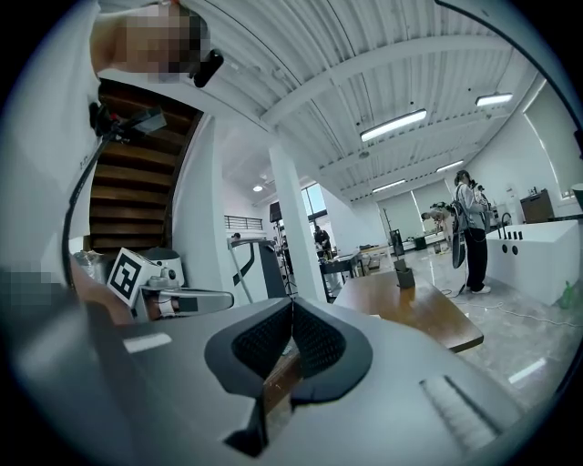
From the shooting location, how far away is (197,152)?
1343mm

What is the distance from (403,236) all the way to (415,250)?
2.646 feet

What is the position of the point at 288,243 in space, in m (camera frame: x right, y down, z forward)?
(-0.062, 0.155, 1.601)

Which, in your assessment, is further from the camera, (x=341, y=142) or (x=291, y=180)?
(x=341, y=142)

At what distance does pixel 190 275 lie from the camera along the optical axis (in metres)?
1.296

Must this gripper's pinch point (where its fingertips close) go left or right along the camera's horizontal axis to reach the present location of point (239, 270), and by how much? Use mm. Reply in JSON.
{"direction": "left", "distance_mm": 411}

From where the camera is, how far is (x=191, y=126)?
1.129 meters

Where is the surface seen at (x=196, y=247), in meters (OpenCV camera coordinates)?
(-0.931, 0.161, 1.149)

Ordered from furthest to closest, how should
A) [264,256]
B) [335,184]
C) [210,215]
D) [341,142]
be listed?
1. [335,184]
2. [341,142]
3. [264,256]
4. [210,215]

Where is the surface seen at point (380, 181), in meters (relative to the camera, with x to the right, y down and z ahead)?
(2.974, -1.676, 4.107)

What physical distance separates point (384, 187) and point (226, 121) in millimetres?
4945

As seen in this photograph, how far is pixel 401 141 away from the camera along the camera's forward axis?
2.035 metres

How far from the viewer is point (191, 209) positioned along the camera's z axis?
1.267 metres

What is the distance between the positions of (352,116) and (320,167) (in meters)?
1.502

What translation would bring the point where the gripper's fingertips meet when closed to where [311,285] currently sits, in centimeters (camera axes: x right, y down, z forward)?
(20.5, 54.0, 130.2)

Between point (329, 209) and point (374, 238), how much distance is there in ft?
7.811

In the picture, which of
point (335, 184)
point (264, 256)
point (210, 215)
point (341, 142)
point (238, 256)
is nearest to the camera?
point (210, 215)

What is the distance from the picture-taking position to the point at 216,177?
1026mm

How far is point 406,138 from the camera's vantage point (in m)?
1.962

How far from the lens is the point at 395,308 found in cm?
49.1

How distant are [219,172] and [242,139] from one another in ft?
7.410

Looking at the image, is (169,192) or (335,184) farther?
(335,184)

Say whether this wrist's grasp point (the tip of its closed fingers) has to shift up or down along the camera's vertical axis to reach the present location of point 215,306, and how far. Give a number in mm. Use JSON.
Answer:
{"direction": "down", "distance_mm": 54}

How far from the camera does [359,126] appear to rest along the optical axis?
6.129 feet

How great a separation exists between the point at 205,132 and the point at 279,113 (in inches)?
36.04

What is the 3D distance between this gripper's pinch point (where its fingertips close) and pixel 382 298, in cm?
80.7

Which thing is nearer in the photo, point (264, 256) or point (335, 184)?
point (264, 256)
